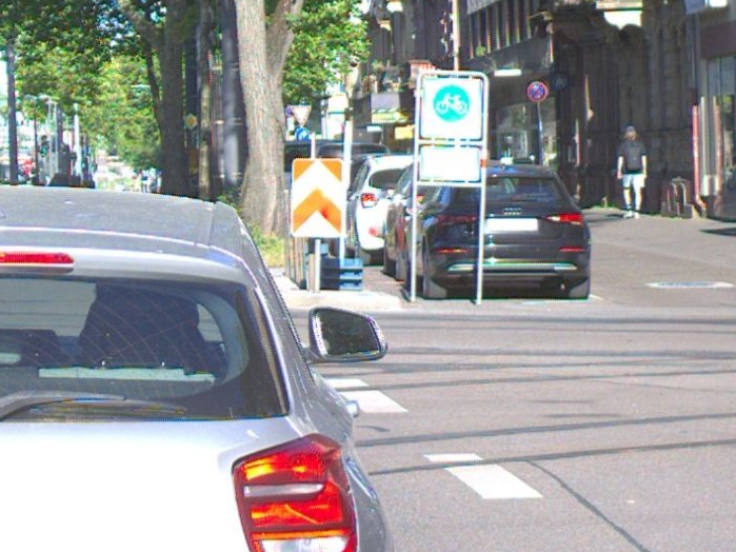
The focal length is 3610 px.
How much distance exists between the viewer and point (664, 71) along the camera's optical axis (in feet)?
263

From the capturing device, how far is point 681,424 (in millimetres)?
19234

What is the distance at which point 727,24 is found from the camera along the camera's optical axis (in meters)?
70.2

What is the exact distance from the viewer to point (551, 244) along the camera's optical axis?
37.7 metres

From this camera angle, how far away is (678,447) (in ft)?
58.1

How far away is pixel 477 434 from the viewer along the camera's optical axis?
61.5 ft

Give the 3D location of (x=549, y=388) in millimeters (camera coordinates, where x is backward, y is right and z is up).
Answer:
(-22007, 1097, -675)

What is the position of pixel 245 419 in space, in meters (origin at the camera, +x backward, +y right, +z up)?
(-6.85, -0.23, -0.27)

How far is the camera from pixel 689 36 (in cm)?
7662

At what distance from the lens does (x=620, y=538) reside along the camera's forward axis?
1370 centimetres

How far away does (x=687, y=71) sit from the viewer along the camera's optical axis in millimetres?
76846
